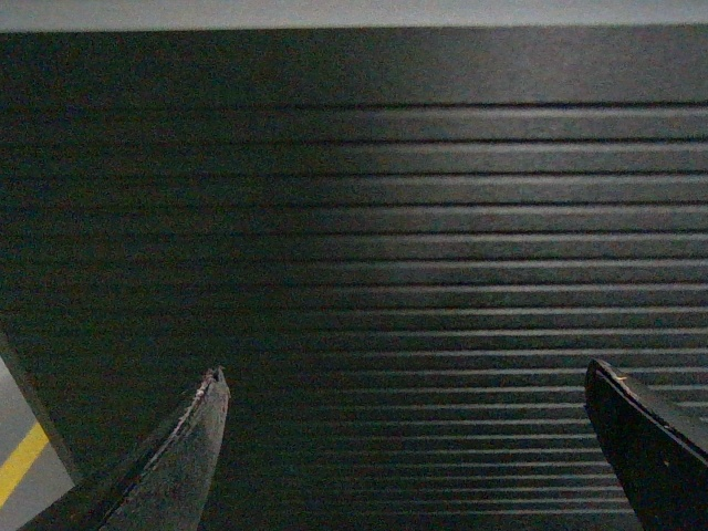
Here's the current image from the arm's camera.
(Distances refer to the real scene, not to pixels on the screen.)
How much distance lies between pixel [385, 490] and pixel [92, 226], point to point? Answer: About 36.5 cm.
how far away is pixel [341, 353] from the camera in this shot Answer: I'd estimate 37.7 cm.
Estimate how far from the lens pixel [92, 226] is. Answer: Close to 32.2 cm.
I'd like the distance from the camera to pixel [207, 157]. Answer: Looks like 29.6 cm.
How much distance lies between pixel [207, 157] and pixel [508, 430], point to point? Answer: roughly 35.5 cm
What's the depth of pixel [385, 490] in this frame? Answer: 45.4 cm.
